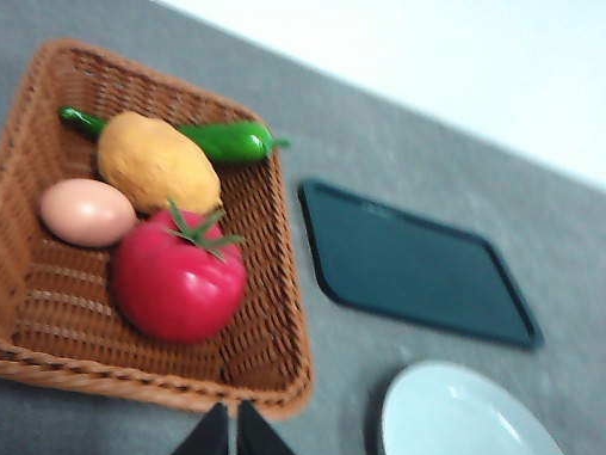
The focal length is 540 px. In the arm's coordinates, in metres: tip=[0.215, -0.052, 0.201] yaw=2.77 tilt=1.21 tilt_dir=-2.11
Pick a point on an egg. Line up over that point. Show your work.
Egg: at (87, 211)
Going straight down, the gripper lands: below the picture
Offset right in the picture ≈ -0.047 m
Offset up in the picture ≈ 0.208 m
Picture right, in the arm's axes = (cos(yaw), sin(yaw)) = (cos(2.77), sin(2.77)) = (-0.932, 0.363)
Picture up, in the arm's axes = (-sin(yaw), cos(yaw)) = (-0.363, -0.932)
Move = offset right × picture right + offset up × picture up = -0.047 × (-0.932, 0.363) + 0.208 × (-0.363, -0.932) = (-0.032, -0.211) m
New position = tip + move = (0.215, -0.052) + (-0.032, -0.211) = (0.183, -0.263) m
Distance to move = √((-0.032)² + (-0.211)²) = 0.213 m
Lined up already (within 0.02 m)? 0.213 ≥ 0.02, so no
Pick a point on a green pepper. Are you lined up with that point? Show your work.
Green pepper: at (227, 142)
Going straight down, the gripper lands: below the picture
Offset right in the picture ≈ 0.037 m
Offset up in the picture ≈ 0.317 m
Picture right, in the arm's axes = (cos(yaw), sin(yaw)) = (cos(2.77), sin(2.77)) = (-0.932, 0.363)
Picture up, in the arm's axes = (-sin(yaw), cos(yaw)) = (-0.363, -0.932)
Move = offset right × picture right + offset up × picture up = 0.037 × (-0.932, 0.363) + 0.317 × (-0.363, -0.932) = (-0.150, -0.282) m
New position = tip + move = (0.215, -0.052) + (-0.150, -0.282) = (0.065, -0.334) m
Distance to move = √((-0.150)² + (-0.282)²) = 0.319 m
Lined up (within 0.02 m)? 0.319 ≥ 0.02, so no
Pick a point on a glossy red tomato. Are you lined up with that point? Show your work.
Glossy red tomato: at (178, 283)
Going straight down, the gripper lands: below the picture
Offset right in the picture ≈ 0.010 m
Offset up in the picture ≈ 0.147 m
Picture right, in the arm's axes = (cos(yaw), sin(yaw)) = (cos(2.77), sin(2.77)) = (-0.932, 0.363)
Picture up, in the arm's axes = (-sin(yaw), cos(yaw)) = (-0.363, -0.932)
Move = offset right × picture right + offset up × picture up = 0.010 × (-0.932, 0.363) + 0.147 × (-0.363, -0.932) = (-0.063, -0.133) m
New position = tip + move = (0.215, -0.052) + (-0.063, -0.133) = (0.152, -0.185) m
Distance to move = √((-0.063)² + (-0.133)²) = 0.147 m
Lined up (within 0.02 m)? 0.147 ≥ 0.02, so no
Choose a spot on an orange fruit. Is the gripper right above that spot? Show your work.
Orange fruit: at (159, 161)
Going straight down, the gripper lands: below the picture
Offset right in the picture ≈ -0.012 m
Offset up in the picture ≈ 0.256 m
Picture right, in the arm's axes = (cos(yaw), sin(yaw)) = (cos(2.77), sin(2.77)) = (-0.932, 0.363)
Picture up, in the arm's axes = (-sin(yaw), cos(yaw)) = (-0.363, -0.932)
Move = offset right × picture right + offset up × picture up = -0.012 × (-0.932, 0.363) + 0.256 × (-0.363, -0.932) = (-0.082, -0.243) m
New position = tip + move = (0.215, -0.052) + (-0.082, -0.243) = (0.133, -0.295) m
Distance to move = √((-0.082)² + (-0.243)²) = 0.256 m
Lined up (within 0.02 m)? 0.256 ≥ 0.02, so no
